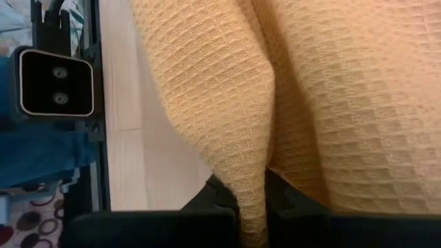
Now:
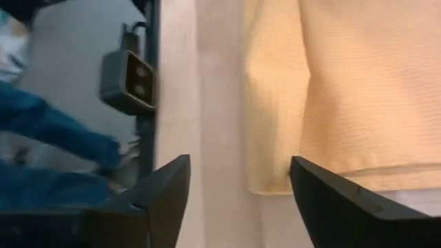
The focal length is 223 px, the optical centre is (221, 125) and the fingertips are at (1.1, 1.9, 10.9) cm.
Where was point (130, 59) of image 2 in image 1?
[33, 61]
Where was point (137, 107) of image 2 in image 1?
[64, 120]
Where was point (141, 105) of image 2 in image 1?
[68, 118]
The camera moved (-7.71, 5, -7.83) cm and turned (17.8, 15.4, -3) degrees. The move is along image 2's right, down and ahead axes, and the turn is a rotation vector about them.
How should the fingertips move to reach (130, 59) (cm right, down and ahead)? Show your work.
Same point in image 1: (33, 61)
Lens distortion: small
Without the rotation = (33, 61) rotated by (-17.8, -15.4, 3) degrees = (-83, 109)
Parallax in x = -83 - 130 = -213 px
Pixels from centre = -83 - 221 = -304 px
Depth = (focal length · move right - pixels from centre · move ahead) / parallax = (223 · (-7.71) - (-304) · (-7.83)) / (-213) = (-1719.33 - 2380.32) / (-213) = -4099.65 / (-213) = 19.2 cm
Right of the camera = (x - centre x) · depth / focal length = (130 - 221) · 19.2 / 223 = -7.8 cm
Down from the camera = (y - centre y) · depth / focal length = (59 - 125) · 19.2 / 223 = -5.7 cm
From the fingertips = (right, down, depth) - fingertips = (-7.8, -5.7, 19.2) - (1.1, 1.9, 10.9) = (-8.9, -7.6, 8.3) cm
Would closing now pinch that exact spot? no
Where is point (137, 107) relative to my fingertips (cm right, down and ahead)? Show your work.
Same point in image 1: (64, 120)
Lens distortion: small
Without the rotation = (64, 120) rotated by (-17.8, -15.4, 3) degrees = (-62, 187)
Parallax in x = -62 - 137 = -199 px
Pixels from centre = -62 - 221 = -283 px
Depth = (focal length · move right - pixels from centre · move ahead) / parallax = (223 · (-7.71) - (-283) · (-7.83)) / (-199) = (-1719.33 - 2215.89) / (-199) = -3935.22 / (-199) = 19.8 cm
Right of the camera = (x - centre x) · depth / focal length = (137 - 221) · 19.8 / 223 = -7.5 cm
Down from the camera = (y - centre y) · depth / focal length = (107 - 125) · 19.8 / 223 = -1.6 cm
From the fingertips = (right, down, depth) - fingertips = (-7.5, -1.6, 19.8) - (1.1, 1.9, 10.9) = (-8.6, -3.5, 8.9) cm
Would closing now pinch that exact spot? no
